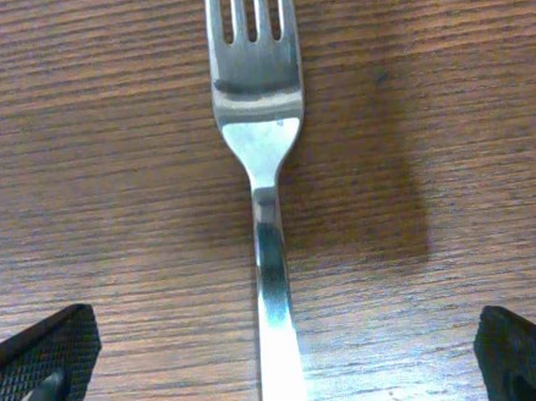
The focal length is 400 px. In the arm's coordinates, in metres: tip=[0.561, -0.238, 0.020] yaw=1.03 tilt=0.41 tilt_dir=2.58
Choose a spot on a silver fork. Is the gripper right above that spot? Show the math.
Silver fork: pixel (258, 144)
Spot straight below the gripper: (281, 297)
Gap right in the picture ~ -0.007 m
Gap up in the picture ~ 0.044 m
Picture right, in the arm's axes = (cos(yaw), sin(yaw)) = (cos(1.03), sin(1.03)) = (0.515, 0.857)
Picture up, in the arm's axes = (-sin(yaw), cos(yaw)) = (-0.857, 0.515)
Move = gap right * picture right + gap up * picture up = -0.007 * (0.515, 0.857) + 0.044 * (-0.857, 0.515) = (-0.041, 0.017) m
Target = tip + move = (0.561, -0.238) + (-0.041, 0.017) = (0.520, -0.221) m
Length of the move = sqrt((-0.041)**2 + 0.017**2) = 0.044 m
Lined up (within 0.02 m)? 0.044 >= 0.02, so no
